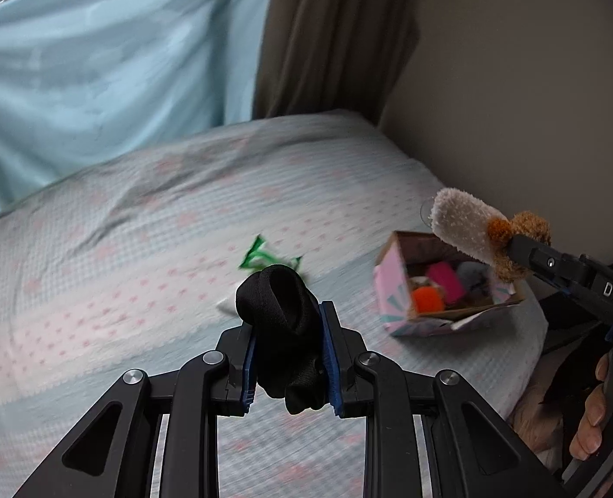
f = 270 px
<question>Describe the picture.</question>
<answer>A black gripper holds a dark, soft item above a patterned bedspread, while another gripper on the right holds a fluffy white and orange-brown item near an open box of colorful things.</answer>
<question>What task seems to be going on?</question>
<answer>Tidying</answer>
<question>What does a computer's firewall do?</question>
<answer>Filters network traffic</answer>
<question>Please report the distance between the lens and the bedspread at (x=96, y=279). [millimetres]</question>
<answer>377</answer>
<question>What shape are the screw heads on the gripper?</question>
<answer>Round</answer>
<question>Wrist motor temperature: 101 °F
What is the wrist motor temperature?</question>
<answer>The wrist motor temperature is 101 °F.</answer>
